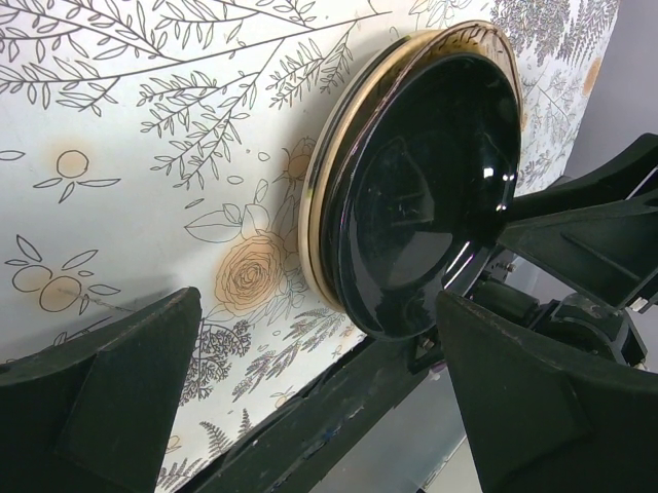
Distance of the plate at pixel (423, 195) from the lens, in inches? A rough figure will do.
9 in

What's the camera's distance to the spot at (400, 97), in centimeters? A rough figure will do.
16 cm

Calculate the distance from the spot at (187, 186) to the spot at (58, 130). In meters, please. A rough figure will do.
0.04 m

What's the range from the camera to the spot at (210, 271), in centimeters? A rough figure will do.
17 cm

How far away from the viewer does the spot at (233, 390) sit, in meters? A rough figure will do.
0.21 m

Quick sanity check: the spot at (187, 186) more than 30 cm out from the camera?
No

